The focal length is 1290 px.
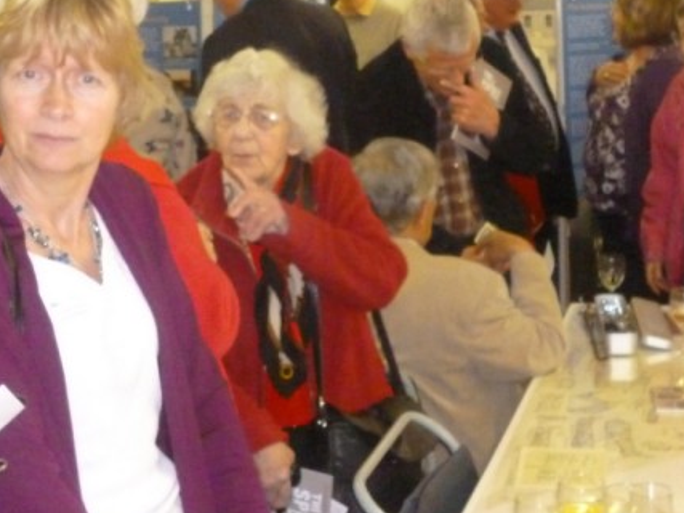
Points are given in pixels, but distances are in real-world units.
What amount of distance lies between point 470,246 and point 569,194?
36.3 inches

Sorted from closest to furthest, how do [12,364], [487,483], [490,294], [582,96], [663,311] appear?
[12,364] < [487,483] < [490,294] < [663,311] < [582,96]

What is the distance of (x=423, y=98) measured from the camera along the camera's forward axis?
13.5 feet

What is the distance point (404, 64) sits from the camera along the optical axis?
4.15 m

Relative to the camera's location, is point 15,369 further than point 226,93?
No

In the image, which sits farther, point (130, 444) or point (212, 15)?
point (212, 15)

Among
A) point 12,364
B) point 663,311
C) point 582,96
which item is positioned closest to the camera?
point 12,364

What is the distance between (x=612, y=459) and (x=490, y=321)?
1.52 feet

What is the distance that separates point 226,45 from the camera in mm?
4314

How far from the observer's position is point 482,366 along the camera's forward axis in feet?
9.40

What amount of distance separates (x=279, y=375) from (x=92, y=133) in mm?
991

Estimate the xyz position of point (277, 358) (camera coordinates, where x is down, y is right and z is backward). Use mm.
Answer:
(202, -129, -2613)

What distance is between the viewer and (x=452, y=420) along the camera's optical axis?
290 centimetres

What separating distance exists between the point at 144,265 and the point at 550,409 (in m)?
1.26

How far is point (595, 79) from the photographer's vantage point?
5.29 metres

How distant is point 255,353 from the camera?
2578mm

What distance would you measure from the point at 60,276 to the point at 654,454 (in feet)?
4.25

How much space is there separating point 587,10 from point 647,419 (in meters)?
3.62

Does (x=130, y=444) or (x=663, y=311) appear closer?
(x=130, y=444)

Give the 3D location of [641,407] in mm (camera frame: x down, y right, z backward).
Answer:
(318, 634, -2775)

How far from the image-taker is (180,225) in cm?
211

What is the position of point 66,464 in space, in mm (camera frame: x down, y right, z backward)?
(259, -345, -1639)

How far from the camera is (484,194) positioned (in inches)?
168
